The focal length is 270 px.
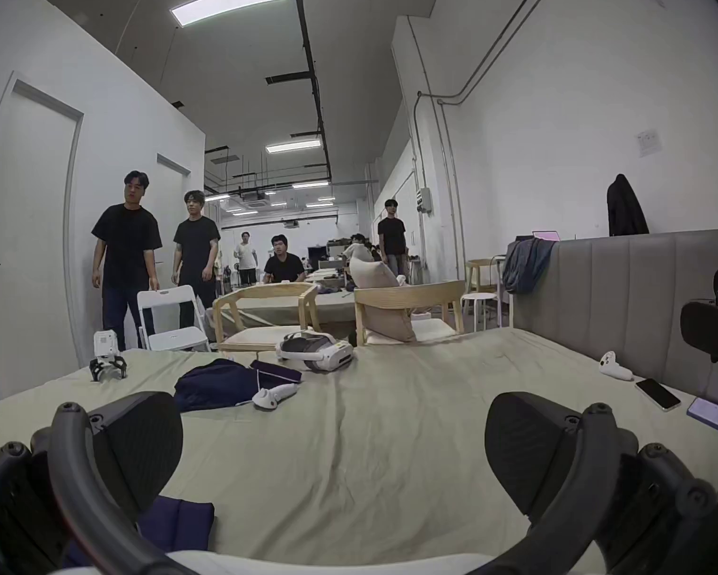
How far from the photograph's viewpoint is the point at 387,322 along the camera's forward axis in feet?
4.044

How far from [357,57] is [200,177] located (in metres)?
4.136

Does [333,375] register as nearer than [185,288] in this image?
Yes

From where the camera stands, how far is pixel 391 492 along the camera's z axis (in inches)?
13.76

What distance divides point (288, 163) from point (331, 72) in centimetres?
326.8

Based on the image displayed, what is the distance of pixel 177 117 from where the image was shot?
252.8cm

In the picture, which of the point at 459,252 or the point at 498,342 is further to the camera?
the point at 459,252

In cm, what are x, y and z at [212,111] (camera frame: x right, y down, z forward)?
(-368.8, -449.1, 520.9)

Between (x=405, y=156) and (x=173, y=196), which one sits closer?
(x=173, y=196)

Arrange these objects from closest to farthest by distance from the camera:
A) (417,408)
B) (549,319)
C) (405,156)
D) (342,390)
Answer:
(417,408), (342,390), (549,319), (405,156)

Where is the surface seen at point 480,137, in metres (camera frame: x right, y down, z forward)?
(1.796, -2.111, 3.245)

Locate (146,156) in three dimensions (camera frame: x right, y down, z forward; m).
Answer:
(-2.298, -1.408, 2.069)

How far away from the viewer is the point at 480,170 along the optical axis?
346.9 centimetres

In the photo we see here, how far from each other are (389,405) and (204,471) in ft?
1.464

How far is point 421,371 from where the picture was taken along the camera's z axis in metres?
0.824

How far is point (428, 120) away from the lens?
11.802ft

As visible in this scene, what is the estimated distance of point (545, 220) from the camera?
2338 millimetres

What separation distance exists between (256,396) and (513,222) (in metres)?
3.359

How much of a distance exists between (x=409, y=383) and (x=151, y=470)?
2.470 ft

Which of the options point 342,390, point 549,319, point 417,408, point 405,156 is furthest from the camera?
point 405,156

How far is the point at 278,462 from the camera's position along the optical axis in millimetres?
426

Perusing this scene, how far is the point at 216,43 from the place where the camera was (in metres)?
3.078

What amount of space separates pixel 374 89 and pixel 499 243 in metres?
4.929
